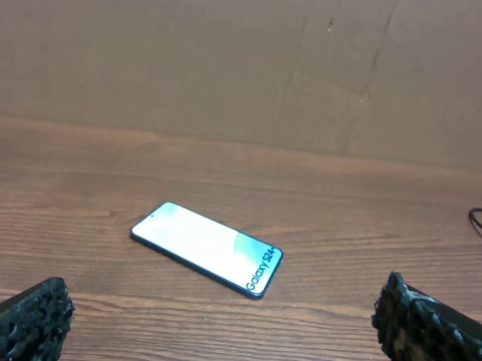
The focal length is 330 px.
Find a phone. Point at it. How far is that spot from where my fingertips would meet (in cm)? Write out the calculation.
Where the fingertips would meet: pixel (226, 296), depth ≈ 9.5 cm
Phone: pixel (232, 257), depth ≈ 34.2 cm
Forward = object depth - fingertip depth = 34.2 - 9.5 = 24.7 cm
Right of the fingertips ≈ 0.4 cm
Down from the fingertips ≈ 4.6 cm
Straight-line distance = sqrt(forward^2 + right^2 + down^2) = sqrt(24.7^2 + 0.4^2 + 4.6^2) = 25.1 cm
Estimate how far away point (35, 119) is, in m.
0.577
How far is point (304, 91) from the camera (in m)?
0.599
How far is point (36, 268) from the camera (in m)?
0.301
